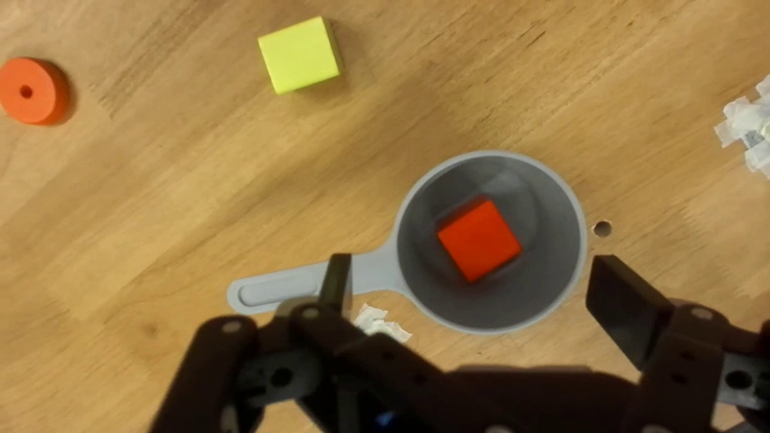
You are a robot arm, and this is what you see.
the orange-red disc distance from lens (cm) = 24.8
the red cube at (x=479, y=240) width (cm) = 3.3
the handle at (x=271, y=291) to the red cube at (x=479, y=240) straight line (cm) = 10.7
